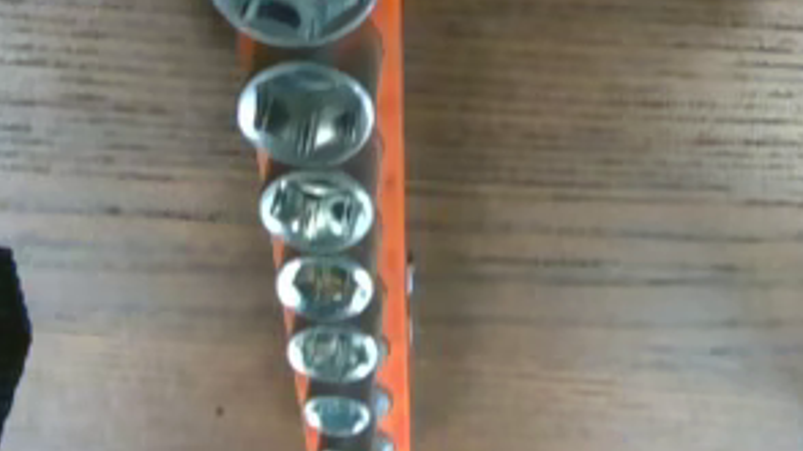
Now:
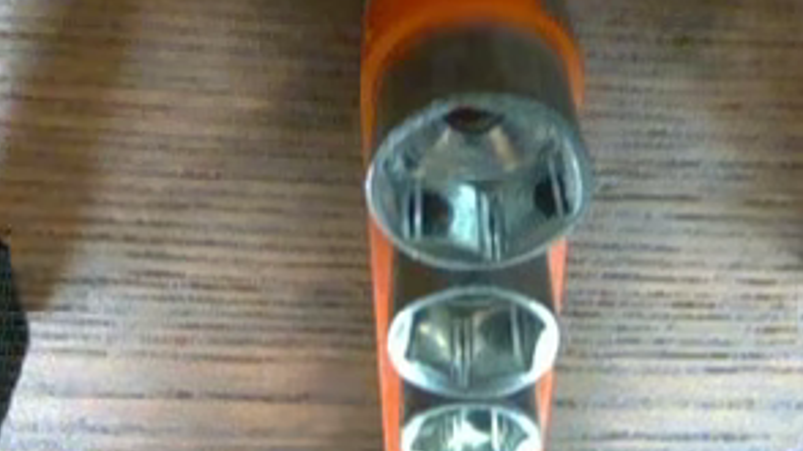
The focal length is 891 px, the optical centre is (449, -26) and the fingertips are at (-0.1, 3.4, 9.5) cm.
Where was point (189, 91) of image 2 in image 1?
out of view
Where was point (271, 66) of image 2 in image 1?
out of view
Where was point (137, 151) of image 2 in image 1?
out of view
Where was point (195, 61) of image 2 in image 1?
out of view
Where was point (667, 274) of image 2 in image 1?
[512, 107]
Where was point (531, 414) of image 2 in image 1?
[367, 188]
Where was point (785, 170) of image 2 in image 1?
[600, 12]
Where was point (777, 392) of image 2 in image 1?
[619, 221]
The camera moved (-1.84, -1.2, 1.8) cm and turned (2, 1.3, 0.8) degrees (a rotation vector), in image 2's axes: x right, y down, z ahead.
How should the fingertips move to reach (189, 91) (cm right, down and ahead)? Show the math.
Match in image 1: out of view, so can't triangulate
Depth ≈ 8.6 cm
Right of the camera = (x - centre x) · depth / focal length = (189 - 449) · 8.6 / 891 = -2.5 cm
Down from the camera = (y - centre y) · depth / focal length = (91 - (-26)) · 8.6 / 891 = 1.1 cm
From the fingertips = (right, down, depth) - fingertips = (-2.5, 1.1, 8.6) - (-0.1, 3.4, 9.5) = (-2.4, -2.3, -0.9) cm
Between the fingers? no
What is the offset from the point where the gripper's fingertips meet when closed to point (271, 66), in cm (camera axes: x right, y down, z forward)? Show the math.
Match in image 1: out of view, so can't triangulate
Depth ≈ 8.5 cm
Right of the camera = (x - centre x) · depth / focal length = (271 - 449) · 8.5 / 891 = -1.7 cm
Down from the camera = (y - centre y) · depth / focal length = (66 - (-26)) · 8.5 / 891 = 0.9 cm
From the fingertips = (right, down, depth) - fingertips = (-1.7, 0.9, 8.5) - (-0.1, 3.4, 9.5) = (-1.6, -2.5, -1.0) cm
Between the fingers? no
